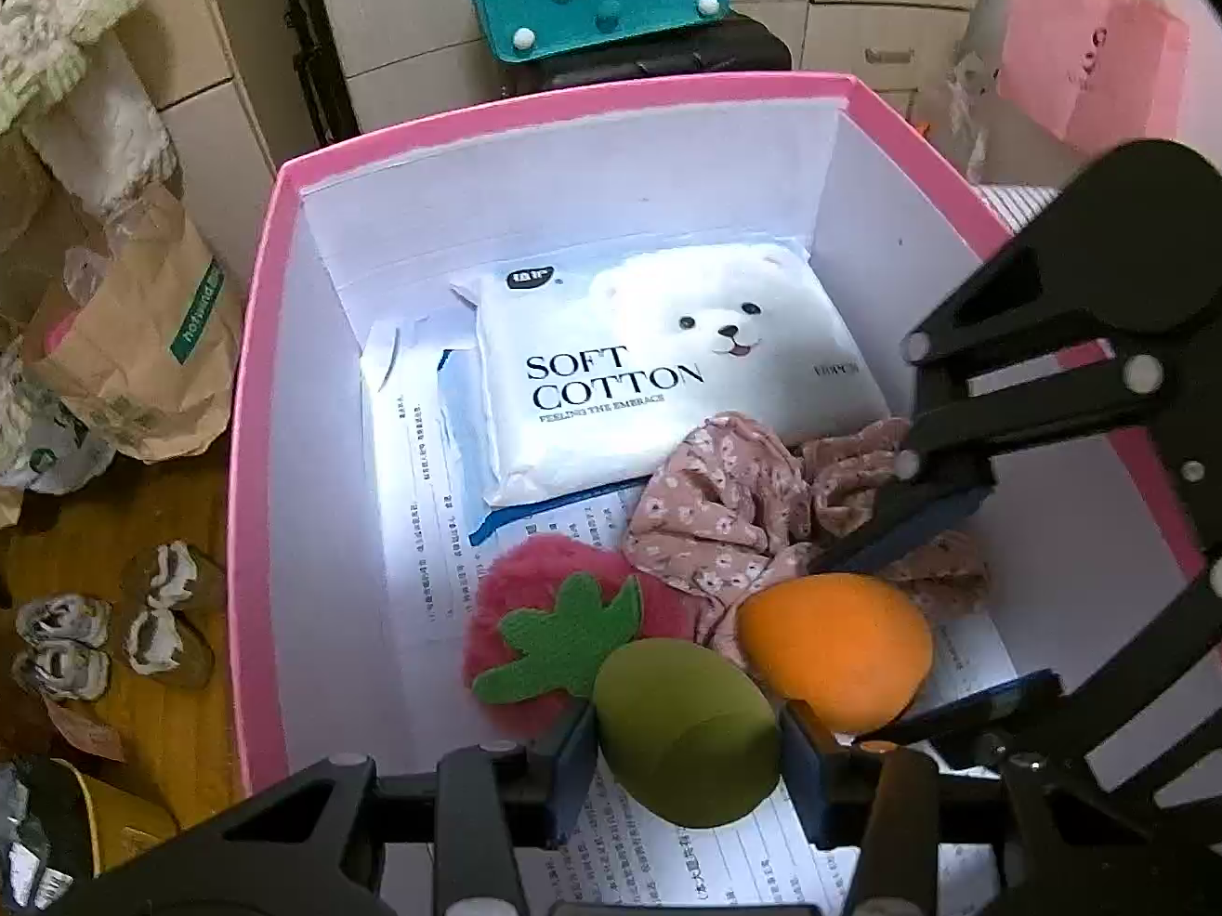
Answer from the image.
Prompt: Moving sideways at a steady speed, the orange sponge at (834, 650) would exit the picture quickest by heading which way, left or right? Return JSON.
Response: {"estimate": "right"}

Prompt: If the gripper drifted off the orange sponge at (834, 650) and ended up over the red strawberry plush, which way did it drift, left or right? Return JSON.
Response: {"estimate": "left"}

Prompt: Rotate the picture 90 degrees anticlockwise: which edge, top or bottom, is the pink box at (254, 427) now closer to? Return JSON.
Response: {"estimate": "bottom"}

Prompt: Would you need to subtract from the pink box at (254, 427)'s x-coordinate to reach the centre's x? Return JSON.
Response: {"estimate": "no"}

